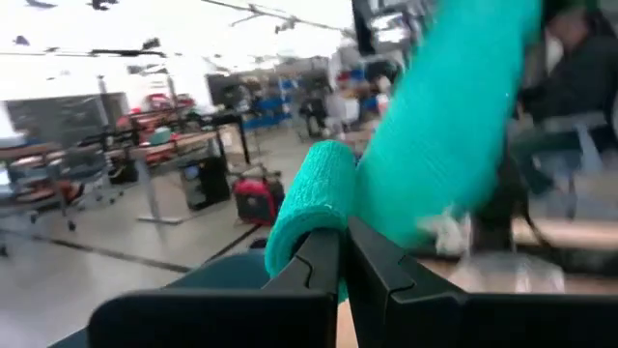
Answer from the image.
Q1. how about point <34, 217>, is it farther than 9m from the camera
Return a boolean.
A1. false

Q2. how about point <189, 235>, is it farther than 5.7m from the camera
Return a boolean.
A2. false

Q3. how about point <351, 117>, is it farther than 6m from the camera
Return a boolean.
A3. false

Q4. how about point <566, 274>, is it farther than 0.9m from the camera
Return a boolean.
A4. false

Q5. how about point <42, 191>, is it farther than 7m from the camera
Return a boolean.
A5. false

Q6. how about point <590, 230>, is it farther than 0.88m from the camera
Return a boolean.
A6. false

